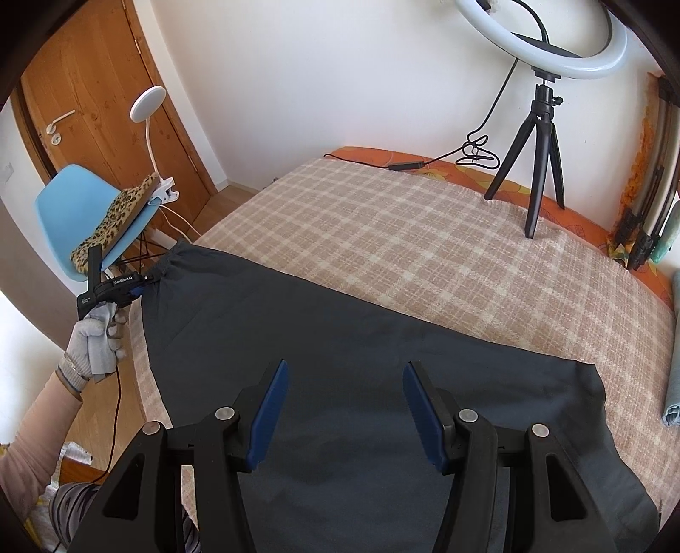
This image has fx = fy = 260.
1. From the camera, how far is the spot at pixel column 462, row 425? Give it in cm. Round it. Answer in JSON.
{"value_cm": 7}
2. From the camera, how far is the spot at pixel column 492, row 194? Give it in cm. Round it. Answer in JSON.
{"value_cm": 32}
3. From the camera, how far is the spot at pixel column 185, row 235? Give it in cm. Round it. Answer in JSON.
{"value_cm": 134}
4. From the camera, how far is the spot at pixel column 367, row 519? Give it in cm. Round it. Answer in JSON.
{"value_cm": 14}
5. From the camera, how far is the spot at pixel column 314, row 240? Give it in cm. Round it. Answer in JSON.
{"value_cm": 36}
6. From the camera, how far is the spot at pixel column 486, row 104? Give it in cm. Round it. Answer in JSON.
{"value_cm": 29}
